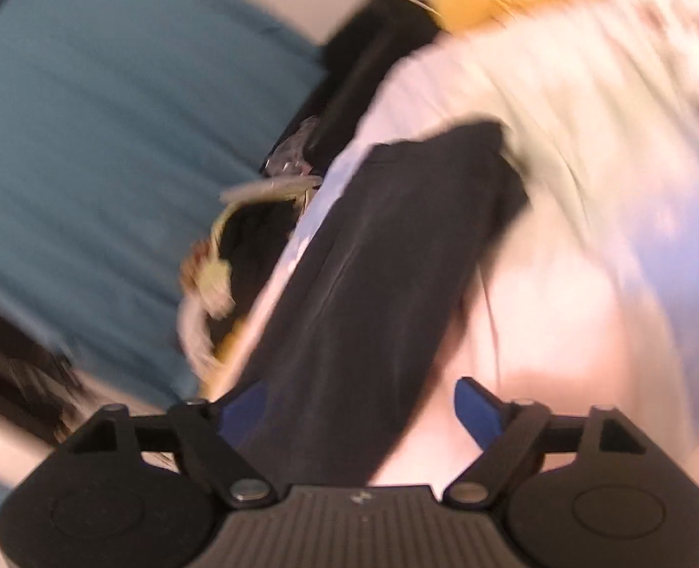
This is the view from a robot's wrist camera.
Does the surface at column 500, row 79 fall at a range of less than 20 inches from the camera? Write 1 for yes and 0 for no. 1
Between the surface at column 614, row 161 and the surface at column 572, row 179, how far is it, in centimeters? 3.7 centimeters.
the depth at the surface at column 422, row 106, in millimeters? 469 millimeters.
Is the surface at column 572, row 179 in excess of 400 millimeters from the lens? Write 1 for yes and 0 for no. 0
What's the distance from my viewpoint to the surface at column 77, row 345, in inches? 47.1 inches.
